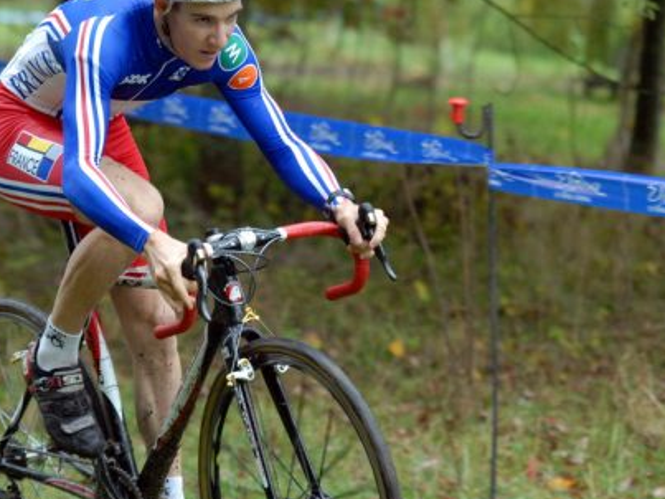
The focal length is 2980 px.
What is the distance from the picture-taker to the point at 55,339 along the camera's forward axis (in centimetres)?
866

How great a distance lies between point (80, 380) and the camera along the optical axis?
8.75m

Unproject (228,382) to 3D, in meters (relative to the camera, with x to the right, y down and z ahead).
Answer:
(-0.27, 0.34, 7.71)

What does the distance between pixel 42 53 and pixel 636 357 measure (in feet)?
18.7

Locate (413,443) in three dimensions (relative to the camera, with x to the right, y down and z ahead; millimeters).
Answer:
(350, 839, 12875)

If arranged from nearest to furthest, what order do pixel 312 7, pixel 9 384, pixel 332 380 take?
pixel 332 380 → pixel 9 384 → pixel 312 7

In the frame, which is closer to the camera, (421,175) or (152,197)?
(152,197)

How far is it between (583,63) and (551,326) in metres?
1.44

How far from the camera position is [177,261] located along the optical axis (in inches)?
279

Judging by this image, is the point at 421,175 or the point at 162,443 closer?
the point at 162,443

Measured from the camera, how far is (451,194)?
17.2 m

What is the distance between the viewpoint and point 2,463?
31.4 ft

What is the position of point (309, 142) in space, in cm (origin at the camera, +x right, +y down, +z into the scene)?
(-10, -47, 1312)

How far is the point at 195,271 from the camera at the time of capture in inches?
277

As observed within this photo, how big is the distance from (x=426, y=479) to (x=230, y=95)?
3.80 metres

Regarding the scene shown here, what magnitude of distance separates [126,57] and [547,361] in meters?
7.39

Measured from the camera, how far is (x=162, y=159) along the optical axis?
20.9 metres

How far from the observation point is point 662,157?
22194 millimetres

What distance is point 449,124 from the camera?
23527 millimetres

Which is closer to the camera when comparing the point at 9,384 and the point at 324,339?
the point at 9,384

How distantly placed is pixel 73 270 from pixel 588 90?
445 inches

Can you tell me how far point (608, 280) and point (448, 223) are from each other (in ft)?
5.38

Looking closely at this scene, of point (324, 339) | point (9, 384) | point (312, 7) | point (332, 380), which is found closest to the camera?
point (332, 380)
